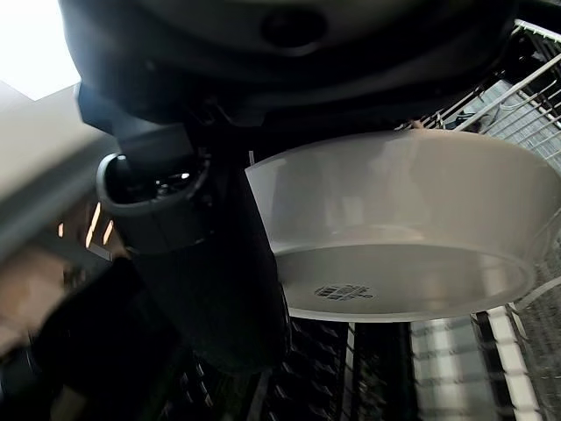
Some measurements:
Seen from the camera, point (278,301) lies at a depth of 8 centimeters.
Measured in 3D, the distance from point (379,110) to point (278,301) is 6 centimeters.
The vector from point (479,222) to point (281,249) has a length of 6 centimeters.
